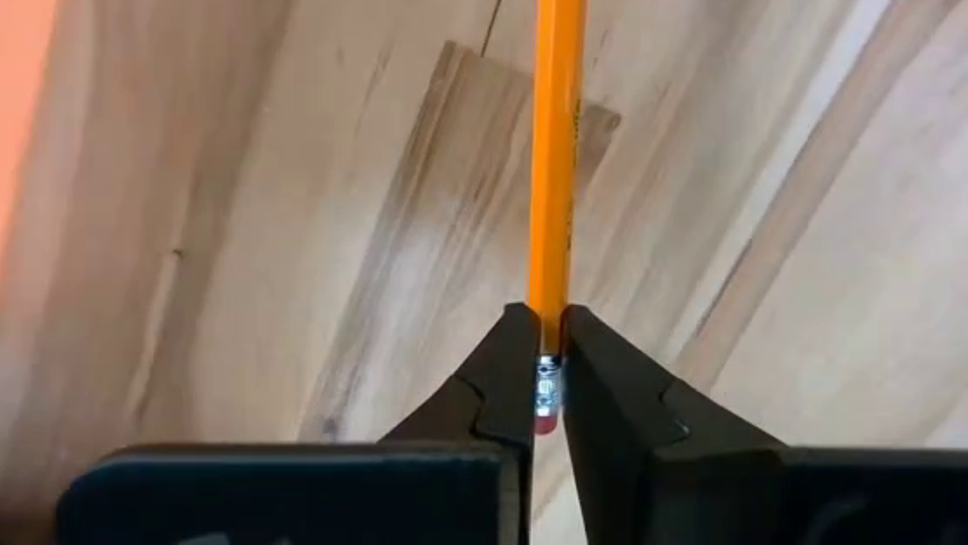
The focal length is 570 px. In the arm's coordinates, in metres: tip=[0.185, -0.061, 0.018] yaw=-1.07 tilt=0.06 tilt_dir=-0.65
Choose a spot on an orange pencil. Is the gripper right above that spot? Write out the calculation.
Orange pencil: at (557, 110)
Where the gripper would land: (538, 270)
Offset right in the picture ≈ -0.002 m
Offset up in the picture ≈ 0.044 m
Picture right, in the arm's axes = (cos(yaw), sin(yaw)) = (cos(-1.07), sin(-1.07)) = (0.480, -0.877)
Picture up, in the arm's axes = (-sin(yaw), cos(yaw)) = (0.877, 0.480)
Move = offset right × picture right + offset up × picture up = -0.002 × (0.480, -0.877) + 0.044 × (0.877, 0.480) = (0.038, 0.023) m
Target = tip + move = (0.185, -0.061) + (0.038, 0.023) = (0.223, -0.038) m
Length of the move = √(0.038² + 0.023²) = 0.044 m
Lined up (within 0.02 m)? 0.044 ≥ 0.02, so no
